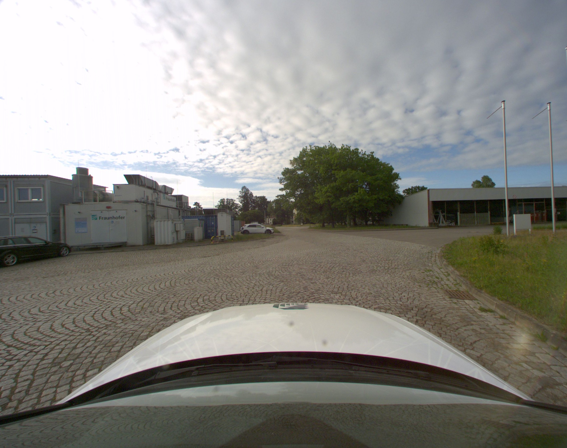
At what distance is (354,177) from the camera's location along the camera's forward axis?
31.7m

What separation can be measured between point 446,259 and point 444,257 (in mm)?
631

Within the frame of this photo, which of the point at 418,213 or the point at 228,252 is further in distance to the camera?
the point at 418,213

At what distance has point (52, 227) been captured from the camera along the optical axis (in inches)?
655

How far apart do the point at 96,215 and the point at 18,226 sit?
538cm

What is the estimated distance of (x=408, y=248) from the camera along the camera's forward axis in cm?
1111

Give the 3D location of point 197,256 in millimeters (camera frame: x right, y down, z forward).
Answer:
(-5152, 1898, 12165)

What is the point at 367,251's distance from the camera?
412 inches

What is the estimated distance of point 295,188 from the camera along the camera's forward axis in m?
39.5

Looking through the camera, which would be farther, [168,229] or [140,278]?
[168,229]

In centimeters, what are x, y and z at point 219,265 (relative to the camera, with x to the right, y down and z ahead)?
(-255, 160, 796)

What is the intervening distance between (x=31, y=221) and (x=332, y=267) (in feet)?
75.7

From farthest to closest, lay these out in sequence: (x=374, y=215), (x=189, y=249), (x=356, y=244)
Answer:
(x=374, y=215) > (x=189, y=249) > (x=356, y=244)

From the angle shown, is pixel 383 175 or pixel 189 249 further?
pixel 383 175

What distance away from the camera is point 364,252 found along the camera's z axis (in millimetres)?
10222

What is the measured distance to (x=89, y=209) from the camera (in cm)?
1684

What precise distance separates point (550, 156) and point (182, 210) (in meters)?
32.7

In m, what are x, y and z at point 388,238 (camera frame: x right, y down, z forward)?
(7.91, 1.21, 16.57)

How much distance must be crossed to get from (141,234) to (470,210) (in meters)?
61.4

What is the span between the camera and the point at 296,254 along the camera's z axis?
1015 centimetres

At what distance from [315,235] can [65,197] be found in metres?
23.1

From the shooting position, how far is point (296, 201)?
45286 millimetres

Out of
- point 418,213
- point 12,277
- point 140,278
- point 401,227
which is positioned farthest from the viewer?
point 418,213
